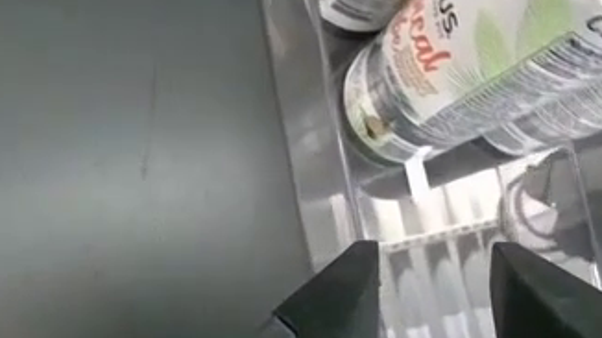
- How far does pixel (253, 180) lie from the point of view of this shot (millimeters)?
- 255 millimeters or so.
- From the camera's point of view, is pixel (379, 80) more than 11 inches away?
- Nope
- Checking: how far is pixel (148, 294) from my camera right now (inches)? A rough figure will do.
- It's about 9 inches away.
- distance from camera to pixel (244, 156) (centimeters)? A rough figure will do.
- About 26 centimeters from the camera.
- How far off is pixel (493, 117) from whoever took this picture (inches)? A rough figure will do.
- 8 inches, roughly.
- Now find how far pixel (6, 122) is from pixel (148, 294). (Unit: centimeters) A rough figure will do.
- Around 8 centimeters.
